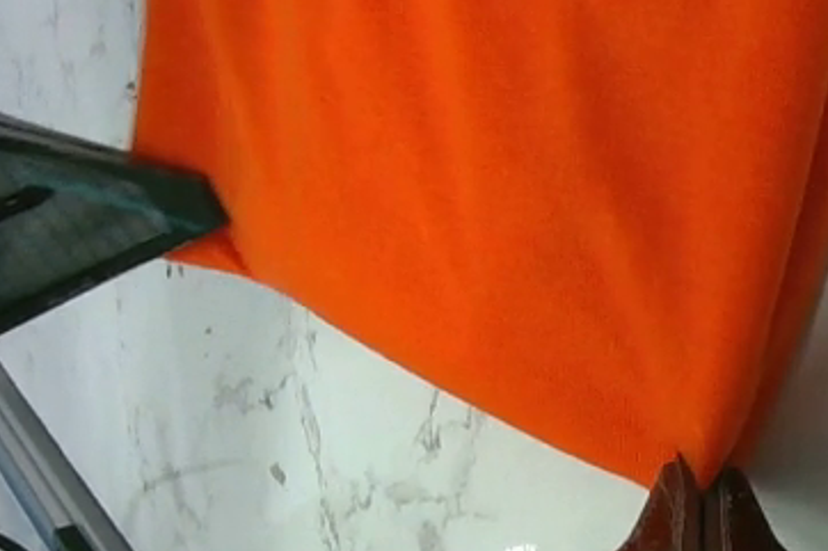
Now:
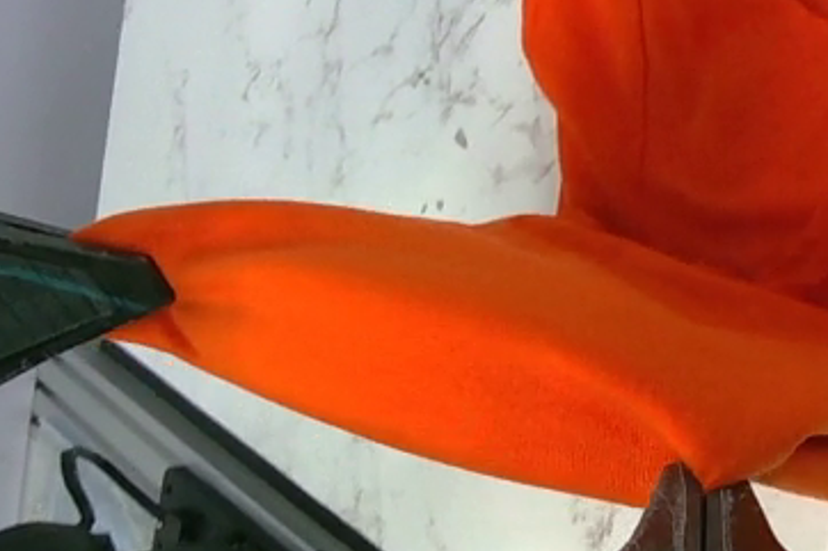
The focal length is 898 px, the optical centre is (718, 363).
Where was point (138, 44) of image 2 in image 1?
out of view
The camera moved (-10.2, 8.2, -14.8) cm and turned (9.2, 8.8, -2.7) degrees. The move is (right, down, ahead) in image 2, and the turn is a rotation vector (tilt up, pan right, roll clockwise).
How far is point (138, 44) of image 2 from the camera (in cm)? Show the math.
Match in image 1: out of view, so can't triangulate
Depth by eye ≈ 58.4 cm
